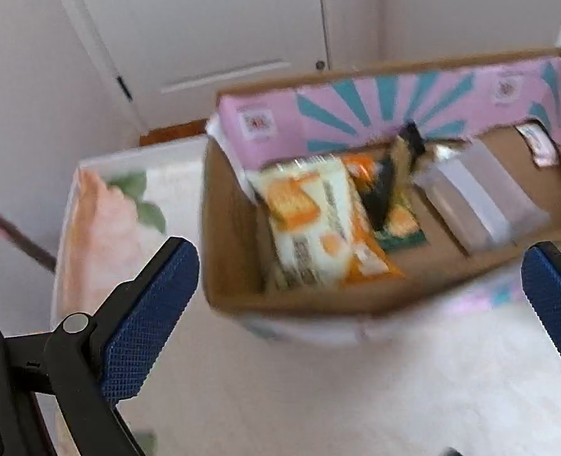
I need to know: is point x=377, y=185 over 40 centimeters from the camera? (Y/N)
N

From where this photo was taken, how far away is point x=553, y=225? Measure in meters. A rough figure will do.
0.28 meters

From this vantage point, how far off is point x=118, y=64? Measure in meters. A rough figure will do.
1.16 meters

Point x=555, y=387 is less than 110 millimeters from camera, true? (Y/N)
N

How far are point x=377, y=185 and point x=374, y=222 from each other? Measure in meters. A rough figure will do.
0.03 meters

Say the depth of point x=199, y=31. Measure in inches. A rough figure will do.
43 inches

